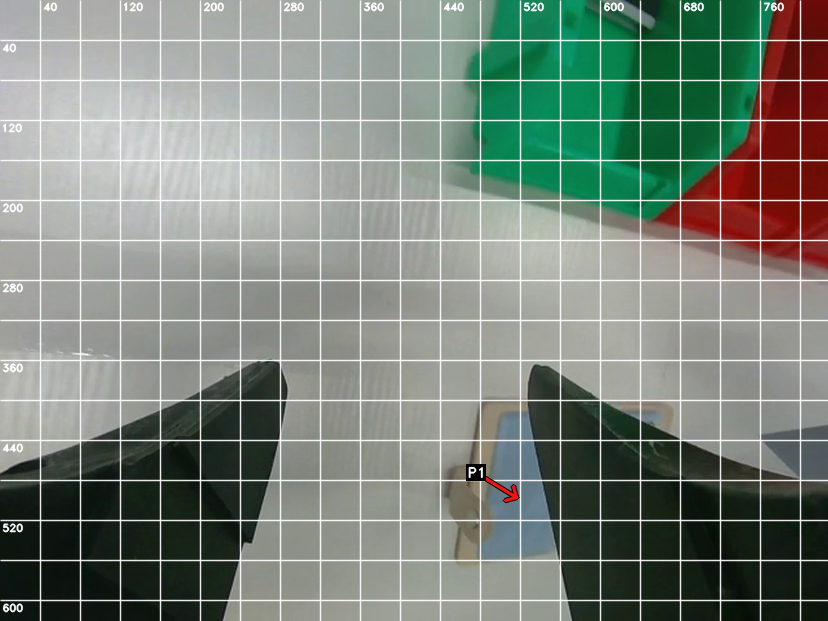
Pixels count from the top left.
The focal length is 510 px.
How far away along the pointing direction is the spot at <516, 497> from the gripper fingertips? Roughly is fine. approx. 3 cm
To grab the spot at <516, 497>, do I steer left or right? right
